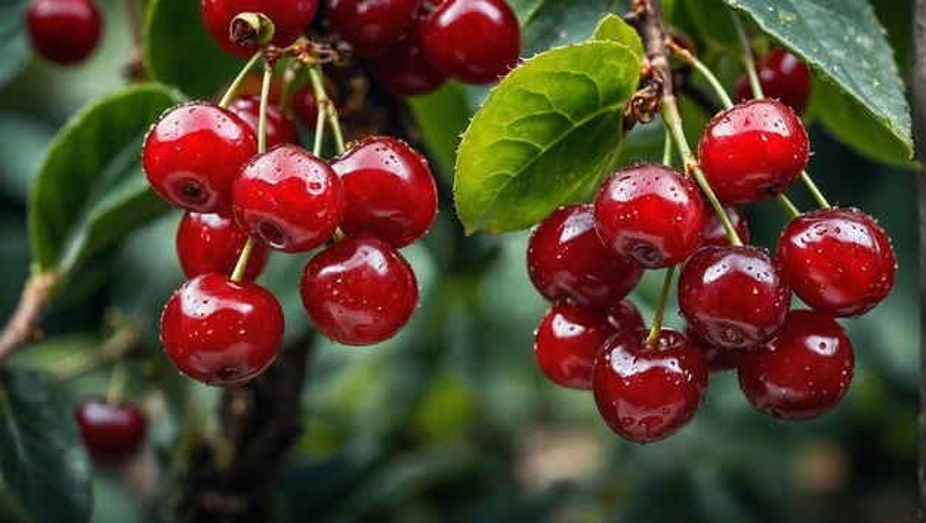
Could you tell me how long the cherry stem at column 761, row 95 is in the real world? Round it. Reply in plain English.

Approximately 0.04 meters.

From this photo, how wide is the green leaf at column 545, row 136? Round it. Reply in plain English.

Probably around 0.03 meters.

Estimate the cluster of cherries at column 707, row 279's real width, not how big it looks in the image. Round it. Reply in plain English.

It measures about 0.06 meters.

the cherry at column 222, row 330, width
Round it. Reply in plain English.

About 0.02 meters across.

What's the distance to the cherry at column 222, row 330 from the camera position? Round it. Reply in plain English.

0.32 meters or so.

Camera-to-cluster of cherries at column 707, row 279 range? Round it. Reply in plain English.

Estimated at 0.32 meters.

